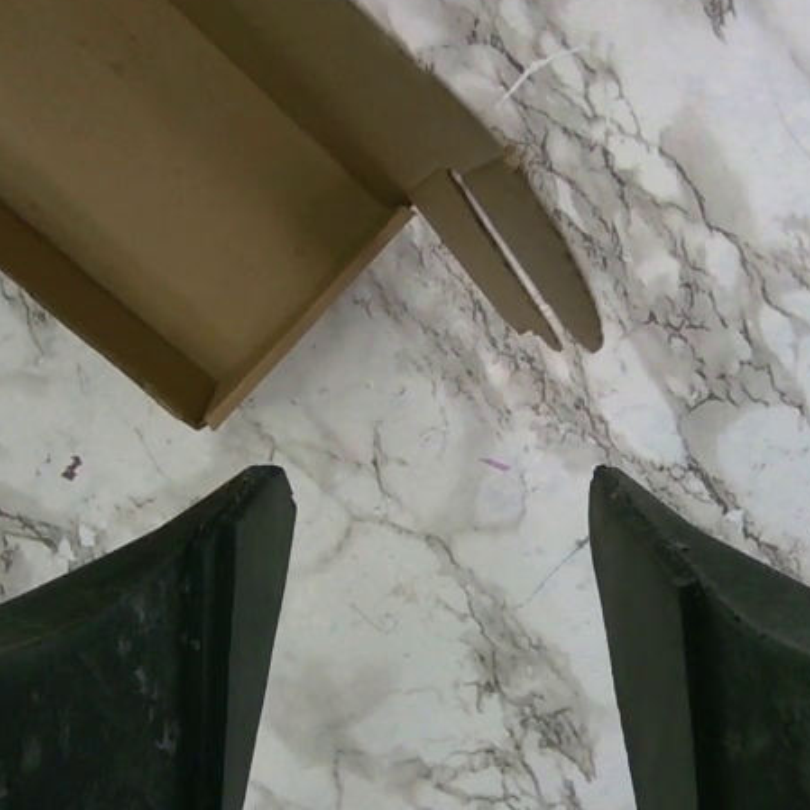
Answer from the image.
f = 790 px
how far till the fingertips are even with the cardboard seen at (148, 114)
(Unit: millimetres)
155 mm.
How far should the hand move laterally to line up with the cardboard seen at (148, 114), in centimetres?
10.1 cm left.
